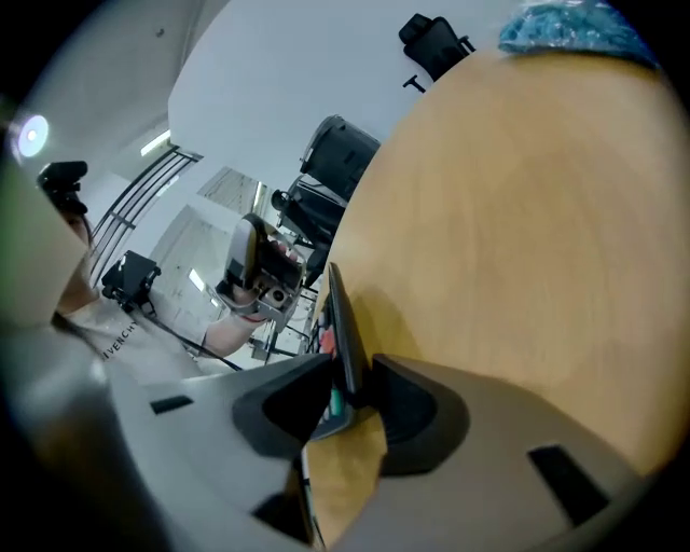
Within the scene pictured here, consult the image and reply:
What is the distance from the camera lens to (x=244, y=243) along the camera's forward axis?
15.8 centimetres

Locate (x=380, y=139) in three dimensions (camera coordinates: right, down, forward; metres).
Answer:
(0.345, -1.432, 1.419)

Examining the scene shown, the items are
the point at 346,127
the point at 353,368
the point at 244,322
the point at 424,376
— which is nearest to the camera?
the point at 424,376

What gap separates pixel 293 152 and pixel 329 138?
71.6 cm

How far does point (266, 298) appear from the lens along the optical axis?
0.22 metres

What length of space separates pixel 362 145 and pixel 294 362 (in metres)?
1.61

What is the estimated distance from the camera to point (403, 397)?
0.229 feet

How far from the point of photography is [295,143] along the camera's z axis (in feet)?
4.98

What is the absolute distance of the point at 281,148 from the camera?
5.133ft

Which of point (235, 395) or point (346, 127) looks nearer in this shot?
point (235, 395)

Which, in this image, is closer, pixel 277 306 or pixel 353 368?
pixel 353 368

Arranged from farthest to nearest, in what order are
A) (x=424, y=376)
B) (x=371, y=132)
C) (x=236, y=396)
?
(x=371, y=132) > (x=424, y=376) > (x=236, y=396)

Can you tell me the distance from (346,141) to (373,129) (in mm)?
483

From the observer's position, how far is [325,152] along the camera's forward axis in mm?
1260

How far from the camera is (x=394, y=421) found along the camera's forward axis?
75 mm

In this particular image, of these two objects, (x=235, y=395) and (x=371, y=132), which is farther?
(x=371, y=132)

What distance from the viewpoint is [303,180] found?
1.73m

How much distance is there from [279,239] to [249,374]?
0.598ft

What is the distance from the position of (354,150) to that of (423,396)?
1.63 meters

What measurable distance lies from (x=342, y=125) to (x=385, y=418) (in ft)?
5.61

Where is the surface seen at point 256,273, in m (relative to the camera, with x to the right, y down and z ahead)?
(-0.134, -0.002, 0.221)

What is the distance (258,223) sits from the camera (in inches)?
6.27

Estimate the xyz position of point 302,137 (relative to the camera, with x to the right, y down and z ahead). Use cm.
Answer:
(-49.7, -151.6, 145.2)
